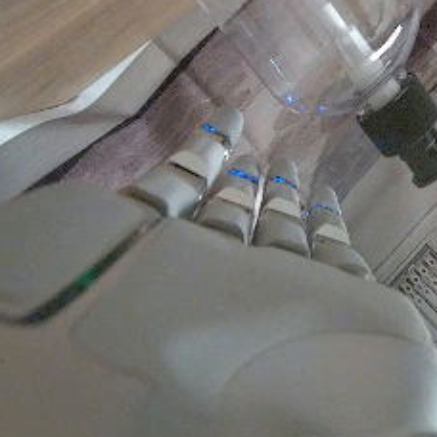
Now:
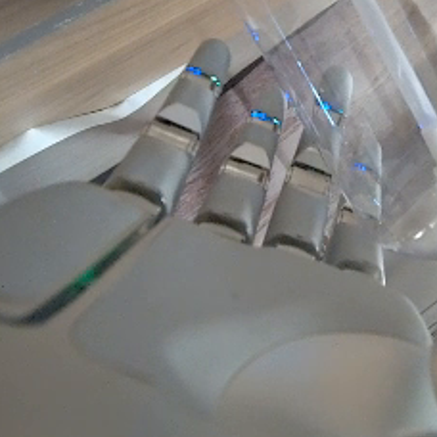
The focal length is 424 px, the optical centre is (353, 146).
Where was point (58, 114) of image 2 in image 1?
[14, 107]
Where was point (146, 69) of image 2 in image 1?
[96, 56]
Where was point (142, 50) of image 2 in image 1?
[86, 32]
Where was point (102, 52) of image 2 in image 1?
[46, 31]
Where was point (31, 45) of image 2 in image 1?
out of view
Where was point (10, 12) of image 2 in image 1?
out of view
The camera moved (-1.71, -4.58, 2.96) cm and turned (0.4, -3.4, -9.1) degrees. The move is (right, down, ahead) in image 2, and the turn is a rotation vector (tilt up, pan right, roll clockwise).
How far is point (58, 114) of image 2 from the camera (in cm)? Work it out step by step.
Match in image 1: (14, 107)
Lens distortion: small
Corrected for the turn = (14, 107) rotated by (-0.4, 3.4, 9.1) degrees = (63, 63)
Parallax in y = 63 − 114 = -51 px
Pixels from centre = 63 − 146 = -83 px
Depth = (focal length × move down − pixels from centre × move ahead) ÷ parallax = (424 × (-4.58) − (-83) × 2.96) ÷ (-51) = (-1941.92 − (-245.68)) ÷ (-51) = -1696.24 ÷ (-51) = 33.3 cm
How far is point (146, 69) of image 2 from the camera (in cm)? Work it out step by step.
Match in image 1: (96, 56)
Lens distortion: small, but non-square pixels can throw off triangulation
Depth ≈ 37.6 cm
